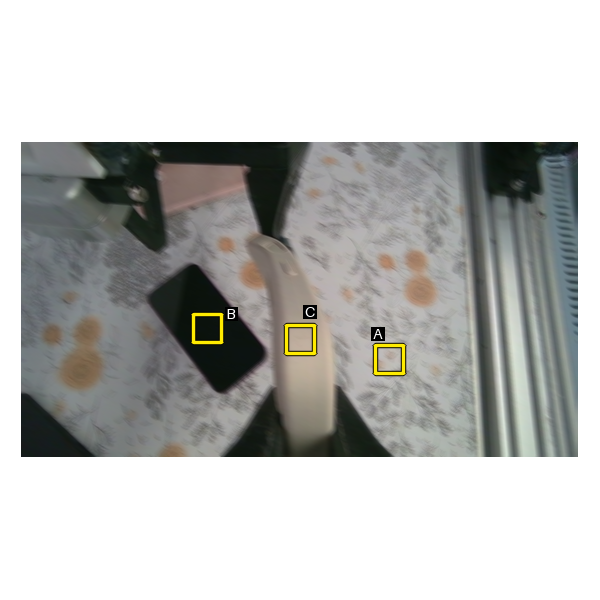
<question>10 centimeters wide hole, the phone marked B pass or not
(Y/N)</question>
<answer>Y.</answer>
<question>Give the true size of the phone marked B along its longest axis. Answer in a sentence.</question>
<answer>From one end to the other, the phone marked B is roughly 14.6 centimeters.</answer>
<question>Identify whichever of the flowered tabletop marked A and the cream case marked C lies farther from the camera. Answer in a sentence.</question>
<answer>When the flowered tabletop marked A and the cream case marked C are compared by camera distance, the farther is the flowered tabletop.</answer>
